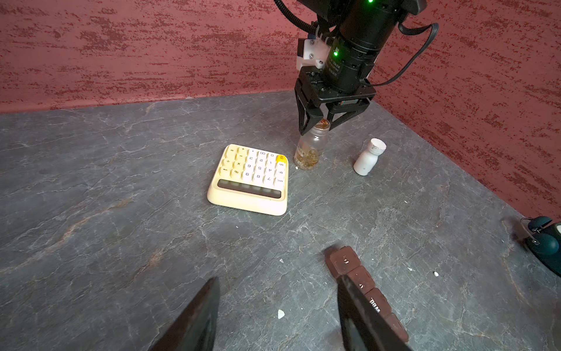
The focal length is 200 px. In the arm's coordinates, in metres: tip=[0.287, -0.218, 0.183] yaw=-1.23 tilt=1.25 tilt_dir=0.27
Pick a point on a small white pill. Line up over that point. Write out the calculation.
Small white pill: pixel (281, 313)
Going straight down, the gripper lands at: (246, 341)
Error right in the picture ≈ 0.040 m
Error up in the picture ≈ 0.025 m
Picture right, in the arm's axes = (cos(yaw), sin(yaw)) = (cos(-1.23), sin(-1.23)) = (0.334, -0.942)
Picture up, in the arm's axes = (-sin(yaw), cos(yaw)) = (0.942, 0.334)
Move = error right × picture right + error up × picture up = 0.040 × (0.334, -0.942) + 0.025 × (0.942, 0.334) = (0.037, -0.029) m
New position = tip + move = (0.287, -0.218) + (0.037, -0.029) = (0.324, -0.247) m
Length of the move = √(0.037² + (-0.029)²) = 0.047 m
Lined up already (within 0.02 m)? 0.047 ≥ 0.02, so no
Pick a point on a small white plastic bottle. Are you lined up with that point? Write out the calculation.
Small white plastic bottle: pixel (367, 158)
Going straight down, the gripper lands at: (246, 341)
Error right in the picture ≈ 0.214 m
Error up in the picture ≈ 0.272 m
Picture right, in the arm's axes = (cos(yaw), sin(yaw)) = (cos(-1.23), sin(-1.23)) = (0.334, -0.942)
Picture up, in the arm's axes = (-sin(yaw), cos(yaw)) = (0.942, 0.334)
Move = error right × picture right + error up × picture up = 0.214 × (0.334, -0.942) + 0.272 × (0.942, 0.334) = (0.328, -0.111) m
New position = tip + move = (0.287, -0.218) + (0.328, -0.111) = (0.615, -0.329) m
Length of the move = √(0.328² + (-0.111)²) = 0.346 m
Lined up (within 0.02 m)? 0.346 ≥ 0.02, so no
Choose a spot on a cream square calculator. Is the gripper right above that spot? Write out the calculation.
Cream square calculator: pixel (252, 179)
Going straight down, the gripper lands at: (246, 341)
Error right in the picture ≈ -0.012 m, after correcting for the viewing angle (in raw pixels, the point is right of the landing spot)
Error up in the picture ≈ 0.202 m
Picture right, in the arm's axes = (cos(yaw), sin(yaw)) = (cos(-1.23), sin(-1.23)) = (0.334, -0.942)
Picture up, in the arm's axes = (-sin(yaw), cos(yaw)) = (0.942, 0.334)
Move = error right × picture right + error up × picture up = -0.012 × (0.334, -0.942) + 0.202 × (0.942, 0.334) = (0.186, 0.079) m
New position = tip + move = (0.287, -0.218) + (0.186, 0.079) = (0.473, -0.139) m
Length of the move = √(0.186² + 0.079²) = 0.202 m
Lined up (within 0.02 m)? 0.202 ≥ 0.02, so no
